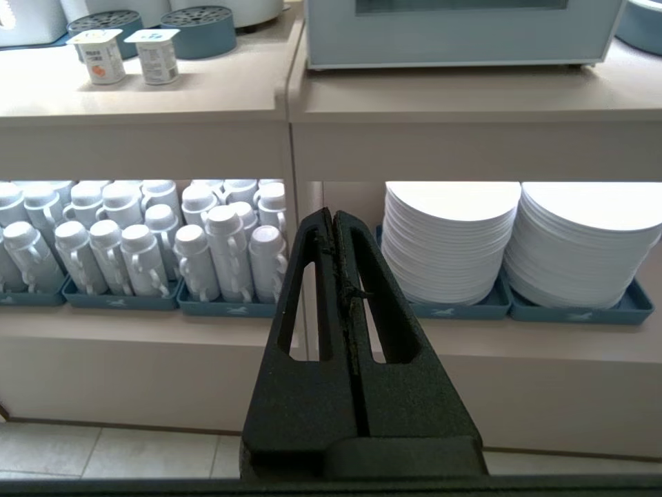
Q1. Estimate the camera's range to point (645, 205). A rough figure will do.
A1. 81 centimeters

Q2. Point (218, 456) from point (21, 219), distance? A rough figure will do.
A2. 73 centimeters

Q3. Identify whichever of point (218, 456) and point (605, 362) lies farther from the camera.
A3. Point (218, 456)

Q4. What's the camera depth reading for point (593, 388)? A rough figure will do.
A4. 93 centimeters

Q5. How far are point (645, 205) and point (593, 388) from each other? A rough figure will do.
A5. 37 centimeters

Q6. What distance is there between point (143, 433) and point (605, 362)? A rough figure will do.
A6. 107 centimeters

